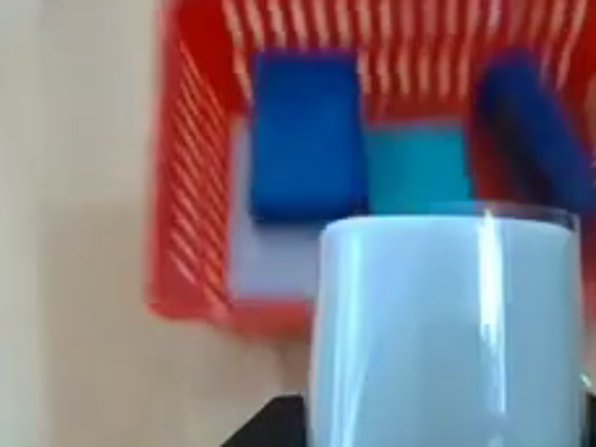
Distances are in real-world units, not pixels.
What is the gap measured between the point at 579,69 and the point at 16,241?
0.196m

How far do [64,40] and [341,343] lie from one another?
0.263 meters

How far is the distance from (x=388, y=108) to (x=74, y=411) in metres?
0.144

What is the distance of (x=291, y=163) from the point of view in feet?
0.853

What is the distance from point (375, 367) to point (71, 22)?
0.891 feet

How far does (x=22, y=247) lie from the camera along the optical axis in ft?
0.943

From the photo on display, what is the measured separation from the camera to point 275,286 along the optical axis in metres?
0.256

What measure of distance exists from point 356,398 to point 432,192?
18.8 centimetres

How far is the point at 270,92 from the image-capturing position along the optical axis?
0.893ft

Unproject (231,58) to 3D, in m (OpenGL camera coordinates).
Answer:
(-0.021, 0.052, -0.275)

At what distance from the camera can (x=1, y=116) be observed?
30.8 centimetres

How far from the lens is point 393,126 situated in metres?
0.296

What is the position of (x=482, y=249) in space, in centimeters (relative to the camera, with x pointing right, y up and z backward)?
(1.9, -0.3, -8.4)

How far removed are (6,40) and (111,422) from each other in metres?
0.150

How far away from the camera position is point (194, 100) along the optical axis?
260 mm

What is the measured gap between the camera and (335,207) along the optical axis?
0.833 ft

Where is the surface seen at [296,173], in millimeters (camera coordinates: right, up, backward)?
(0, 15, -257)

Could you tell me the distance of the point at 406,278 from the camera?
0.277ft
